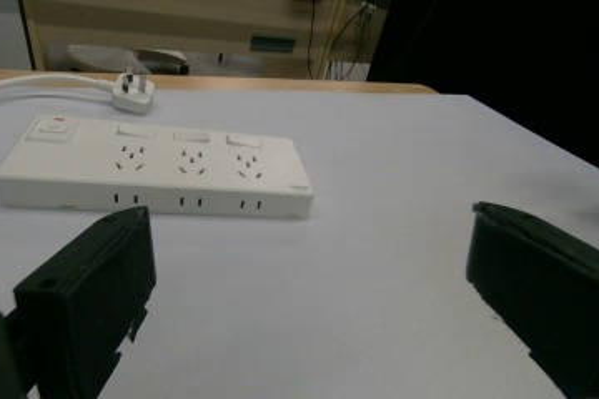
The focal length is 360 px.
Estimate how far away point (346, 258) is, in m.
0.27
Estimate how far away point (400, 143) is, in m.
0.45
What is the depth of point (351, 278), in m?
0.25
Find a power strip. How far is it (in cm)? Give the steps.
Pixel: (82, 163)
Edges: (6, 160), (303, 172)
Size in pixels = sqrt((303 - 6)**2 + (172 - 160)**2) = 297 px
True size ~ 21.1 cm
Distance from the camera = focal length * true size / size in pixels = 360 * 21.1 / 297 = 25.6 cm
